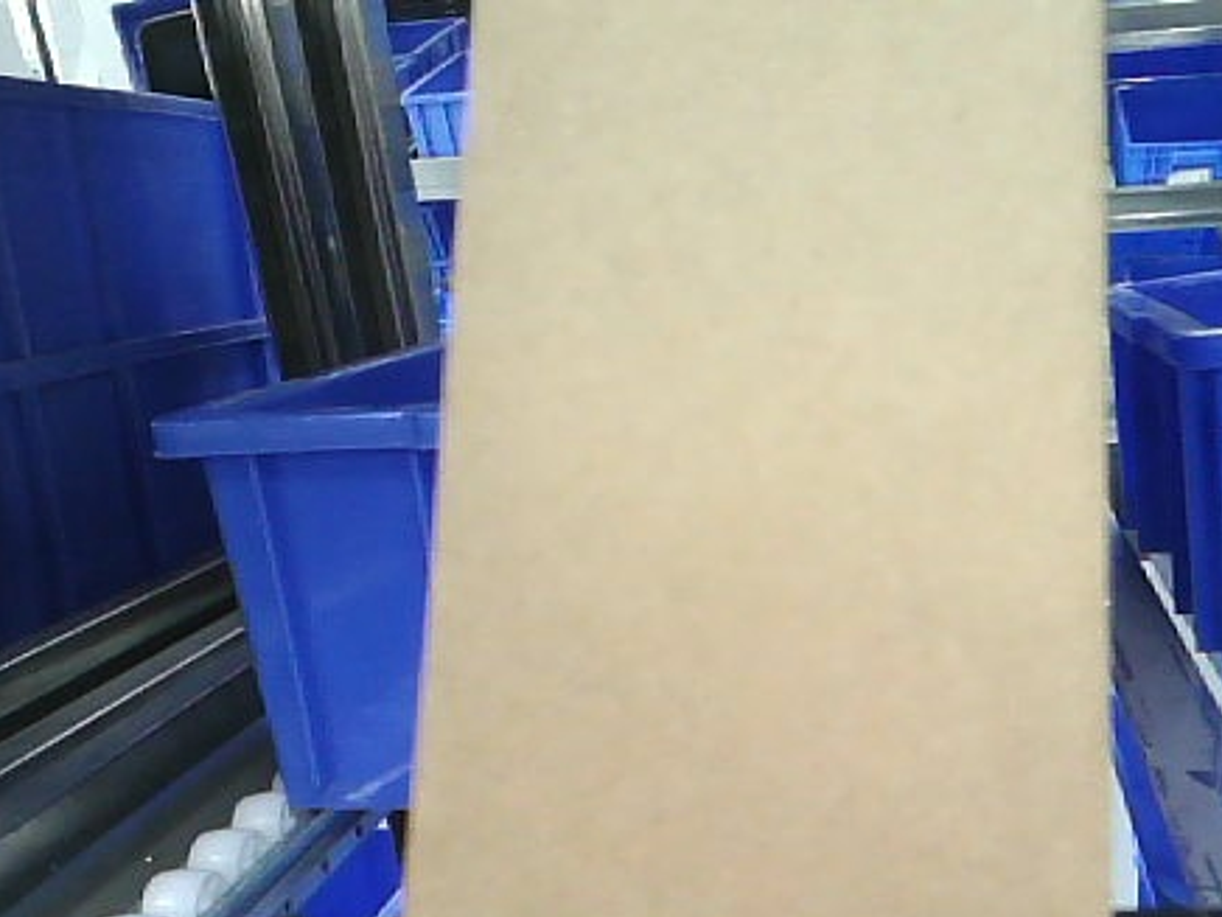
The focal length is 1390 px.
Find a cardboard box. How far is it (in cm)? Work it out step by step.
Location: (752, 646)
Edge pixels: (427, 673), (1108, 673)
Size in the image = 1108 - 427 = 681 px
True size: about 4.4 cm
Depth = focal length * true size / size in the image = 1390 * 4.4 / 681 = 9.0 cm
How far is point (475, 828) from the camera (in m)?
0.09
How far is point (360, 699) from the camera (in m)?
0.59
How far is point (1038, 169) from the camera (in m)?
0.09
